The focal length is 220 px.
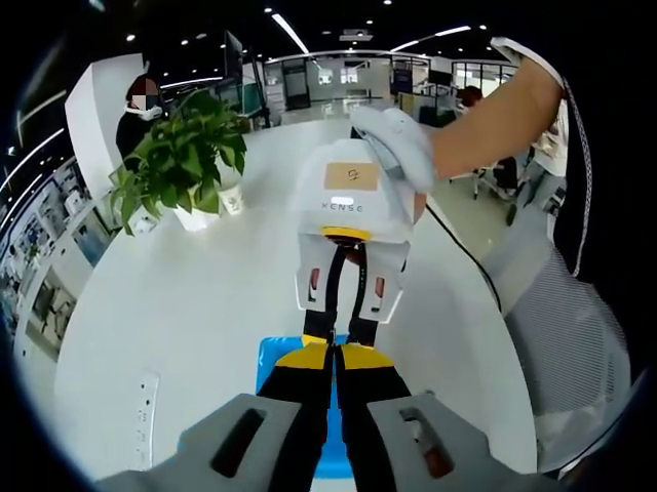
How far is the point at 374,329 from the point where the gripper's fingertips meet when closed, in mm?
50

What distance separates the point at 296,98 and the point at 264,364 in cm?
640.0

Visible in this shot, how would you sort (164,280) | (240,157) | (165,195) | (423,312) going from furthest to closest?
(240,157)
(164,280)
(165,195)
(423,312)

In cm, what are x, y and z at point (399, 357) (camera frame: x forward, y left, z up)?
(25.1, -9.0, -14.5)

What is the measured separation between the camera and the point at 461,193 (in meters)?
1.898

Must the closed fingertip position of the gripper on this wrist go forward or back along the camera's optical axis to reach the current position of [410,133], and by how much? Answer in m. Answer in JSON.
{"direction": "back", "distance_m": 0.021}

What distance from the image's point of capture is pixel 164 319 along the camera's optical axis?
0.307 m

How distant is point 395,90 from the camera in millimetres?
4258

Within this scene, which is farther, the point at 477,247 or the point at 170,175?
the point at 477,247

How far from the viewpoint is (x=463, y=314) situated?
28.1cm

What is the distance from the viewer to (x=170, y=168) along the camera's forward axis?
34.5cm

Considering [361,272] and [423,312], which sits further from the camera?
[423,312]

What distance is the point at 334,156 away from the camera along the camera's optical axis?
0.353 feet

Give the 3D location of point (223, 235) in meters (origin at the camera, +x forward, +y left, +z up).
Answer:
(0.475, 0.262, 0.030)

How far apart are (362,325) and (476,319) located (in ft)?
0.776

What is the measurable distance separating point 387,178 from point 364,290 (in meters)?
0.087

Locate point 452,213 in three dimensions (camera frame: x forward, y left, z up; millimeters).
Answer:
(1662, -1041, 294)

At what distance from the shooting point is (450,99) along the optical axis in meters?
3.614

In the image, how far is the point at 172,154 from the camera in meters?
0.309

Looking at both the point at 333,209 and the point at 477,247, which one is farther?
the point at 477,247

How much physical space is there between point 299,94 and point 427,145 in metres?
6.357

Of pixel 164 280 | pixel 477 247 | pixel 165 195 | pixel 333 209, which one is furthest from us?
pixel 477 247

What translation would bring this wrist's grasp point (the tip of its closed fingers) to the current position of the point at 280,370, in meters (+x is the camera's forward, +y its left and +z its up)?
(-0.040, 0.024, 0.009)

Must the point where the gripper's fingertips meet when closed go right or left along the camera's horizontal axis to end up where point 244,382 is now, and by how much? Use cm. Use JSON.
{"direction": "left", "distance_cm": 12.2}

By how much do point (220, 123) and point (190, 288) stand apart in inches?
13.54

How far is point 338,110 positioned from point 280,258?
5472 millimetres

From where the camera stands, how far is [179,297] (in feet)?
1.131
